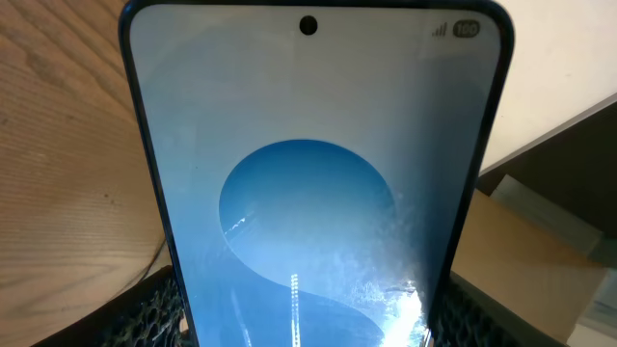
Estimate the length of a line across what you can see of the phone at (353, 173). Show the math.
Physical size ≈ 7.8 cm
Edge pixels: (150, 173), (476, 173)
Size in pixels = 476 - 150 = 326 px
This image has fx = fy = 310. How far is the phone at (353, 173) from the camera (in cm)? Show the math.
Distance = focal length · physical size / size in pixels = 310 · 7.8 / 326 = 7.4 cm
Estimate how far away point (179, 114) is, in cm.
7.0
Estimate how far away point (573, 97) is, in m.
0.41
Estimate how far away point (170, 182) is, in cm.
7.7
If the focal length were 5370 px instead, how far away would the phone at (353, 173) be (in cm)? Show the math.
Distance = focal length · physical size / size in pixels = 5370 · 7.8 / 326 = 128.5 cm
